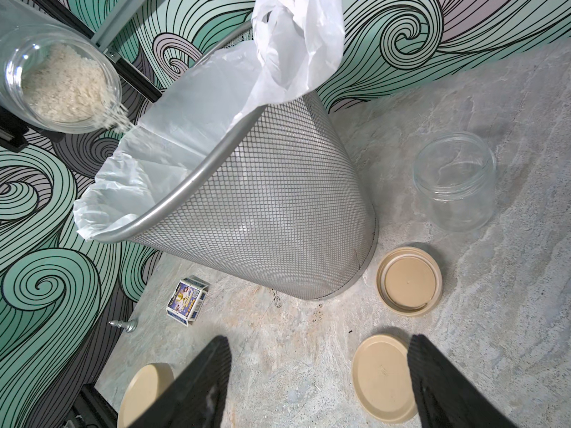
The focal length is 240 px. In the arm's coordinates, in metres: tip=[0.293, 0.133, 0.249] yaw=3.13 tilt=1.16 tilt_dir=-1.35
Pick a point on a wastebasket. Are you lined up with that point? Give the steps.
Wastebasket: pixel (269, 216)
Spot straight below the gripper: (422, 385)
Gap right in the picture: about -0.066 m
Gap up in the picture: about 0.105 m
Picture right, in the arm's axes = (cos(yaw), sin(yaw)) = (cos(3.13), sin(3.13)) = (-1.000, 0.012)
Picture up, in the arm's axes = (-sin(yaw), cos(yaw)) = (-0.012, -1.000)
Move = gap right * picture right + gap up * picture up = -0.066 * (-1.000, 0.012) + 0.105 * (-0.012, -1.000) = (0.065, -0.106) m
Target = tip + move = (0.293, 0.133) + (0.065, -0.106) = (0.358, 0.027) m
Length of the move = sqrt(0.065^2 + (-0.106)^2) = 0.124 m
Lined up (within 0.02 m)? 0.124 >= 0.02, so no
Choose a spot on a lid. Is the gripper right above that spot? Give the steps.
Lid: pixel (410, 277)
Spot straight below the gripper: (422, 385)
Gap right in the picture: about 0.014 m, ignoring height (the point only appears left of the landing spot because of the viewpoint)
Gap up in the picture: about 0.112 m
Picture right, in the arm's axes = (cos(yaw), sin(yaw)) = (cos(3.13), sin(3.13)) = (-1.000, 0.012)
Picture up, in the arm's axes = (-sin(yaw), cos(yaw)) = (-0.012, -1.000)
Move = gap right * picture right + gap up * picture up = 0.014 * (-1.000, 0.012) + 0.112 * (-0.012, -1.000) = (-0.015, -0.112) m
Target = tip + move = (0.293, 0.133) + (-0.015, -0.112) = (0.278, 0.021) m
Length of the move = sqrt((-0.015)^2 + (-0.112)^2) = 0.113 m
Lined up (within 0.02 m)? 0.113 >= 0.02, so no
